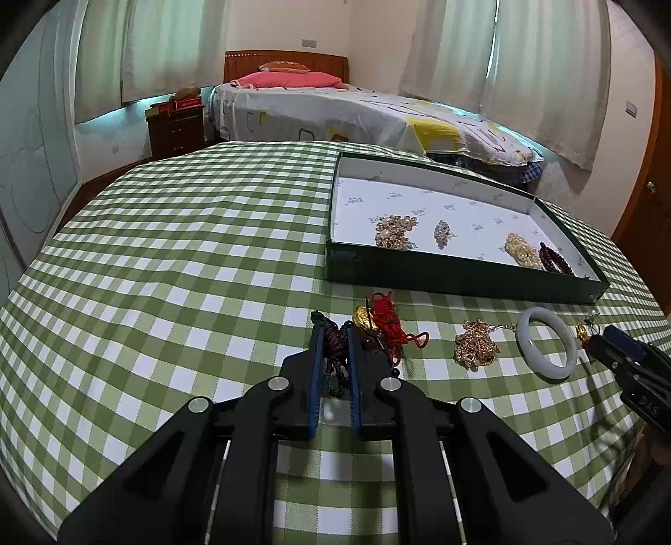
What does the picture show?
It shows a black gripper handling jewellery on a checkered tablecloth in a bedroom.

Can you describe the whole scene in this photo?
A black gripper reaches over a table covered with a checkered cloth, where a shallow box holds several pieces of jewellery and more items lie in front of it. Behind the table is a bedroom area with a bed, a small dark cabinet and pale curtains over the windows. Part of another black device is visible at the right edge.

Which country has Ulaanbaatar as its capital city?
Ulaanbaatar is the capital of Mongolia.

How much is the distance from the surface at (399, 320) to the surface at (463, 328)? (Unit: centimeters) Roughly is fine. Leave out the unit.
5

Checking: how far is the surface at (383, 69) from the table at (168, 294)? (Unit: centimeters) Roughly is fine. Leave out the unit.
276

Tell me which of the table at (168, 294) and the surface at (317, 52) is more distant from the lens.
surface at (317, 52)

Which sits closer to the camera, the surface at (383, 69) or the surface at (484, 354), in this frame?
surface at (484, 354)

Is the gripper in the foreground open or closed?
The gripper looks nearly closed, with its jaws around a dark beaded item.

